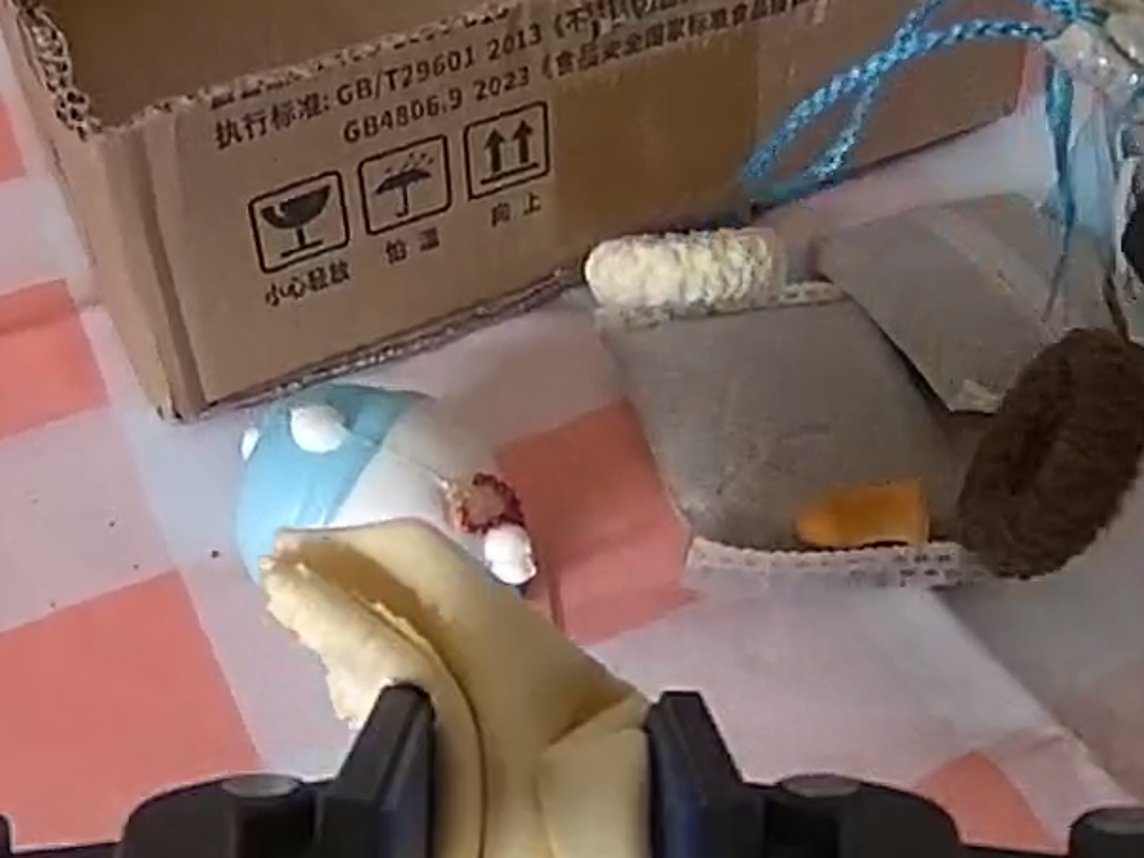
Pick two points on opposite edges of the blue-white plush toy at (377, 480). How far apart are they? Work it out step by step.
Physical span: about 4.6 cm
Endpoints: (244, 473), (511, 489)
Apparent span = sqrt((511 - 244)^2 + (489 - 473)^2) = 267 px
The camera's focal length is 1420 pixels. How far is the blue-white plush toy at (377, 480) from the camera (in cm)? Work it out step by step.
Depth = focal length * physical span / apparent span = 1420 * 4.6 / 267 = 24.5 cm
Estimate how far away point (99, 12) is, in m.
0.430
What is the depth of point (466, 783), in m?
0.136
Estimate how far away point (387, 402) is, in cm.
24.2
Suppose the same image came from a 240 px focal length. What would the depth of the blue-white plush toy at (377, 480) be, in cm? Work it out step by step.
Depth = focal length * physical span / apparent span = 240 * 4.6 / 267 = 4.1 cm
